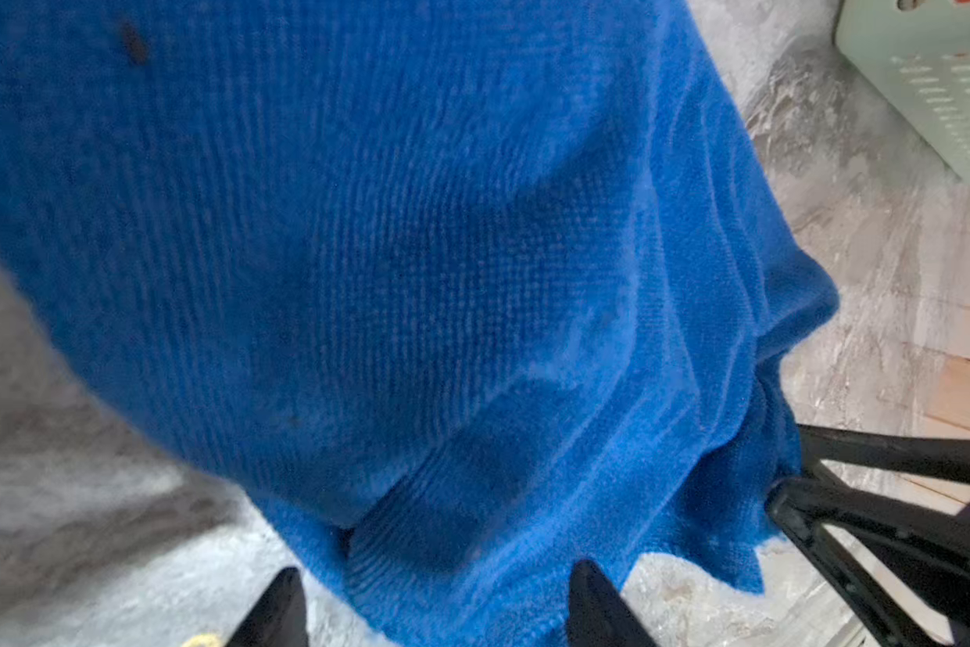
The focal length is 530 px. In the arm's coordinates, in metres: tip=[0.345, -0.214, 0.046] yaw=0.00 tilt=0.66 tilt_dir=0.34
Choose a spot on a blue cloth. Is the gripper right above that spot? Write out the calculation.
Blue cloth: at (381, 234)
Where the gripper would land: (343, 498)
Gap right in the image ~ -0.005 m (measured in the arm's xy plane; from this camera angle, the point appears right of the landing spot)
Gap up in the image ~ 0.061 m
Image right, in the arm's axes = (cos(yaw), sin(yaw)) = (cos(0.00), sin(0.00)) = (1.000, 0.000)
Image up, in the arm's axes = (-sin(yaw), cos(yaw)) = (0.000, 1.000)
Move = gap right * image right + gap up * image up = -0.005 * (1.000, 0.000) + 0.061 * (0.000, 1.000) = (-0.005, 0.061) m
New position = tip + move = (0.345, -0.214) + (-0.005, 0.061) = (0.340, -0.153) m
Length of the move = sqrt((-0.005)**2 + 0.061**2) = 0.061 m
Lined up (within 0.02 m)? 0.061 >= 0.02, so no
